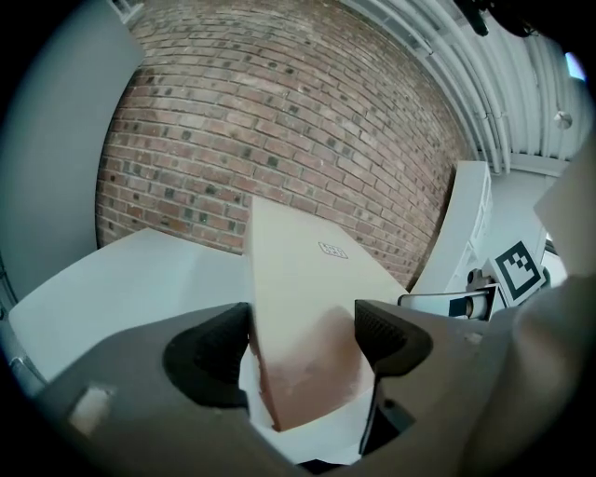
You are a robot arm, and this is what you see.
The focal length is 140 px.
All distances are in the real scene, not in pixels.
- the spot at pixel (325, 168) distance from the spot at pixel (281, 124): 249 mm
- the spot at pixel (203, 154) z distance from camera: 420 mm
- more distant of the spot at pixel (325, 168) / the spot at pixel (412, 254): the spot at pixel (412, 254)
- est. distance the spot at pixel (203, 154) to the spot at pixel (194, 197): 166 mm
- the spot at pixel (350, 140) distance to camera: 538 mm
